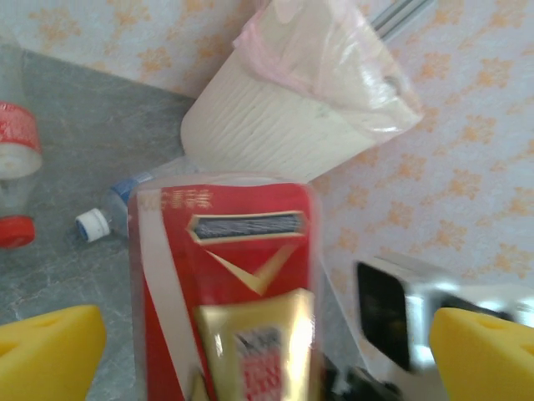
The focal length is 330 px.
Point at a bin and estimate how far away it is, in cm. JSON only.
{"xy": [275, 117], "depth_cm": 40.4}
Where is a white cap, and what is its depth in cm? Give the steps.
Pixel: (92, 224)
Opposite edges: (86, 211), (98, 238)
Span in the image = sqrt((98 - 86)^2 + (238 - 211)^2) = 30 px
True span: about 3.0 cm
Distance from the camera = focal length * true span / span in the image = 330 * 3.0 / 30 = 33.0 cm
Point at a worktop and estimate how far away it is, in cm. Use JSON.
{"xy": [75, 109], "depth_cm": 42.3}
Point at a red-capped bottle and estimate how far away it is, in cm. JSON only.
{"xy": [17, 150], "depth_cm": 29.2}
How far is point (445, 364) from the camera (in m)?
0.087
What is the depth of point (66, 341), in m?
0.077
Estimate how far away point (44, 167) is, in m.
0.359
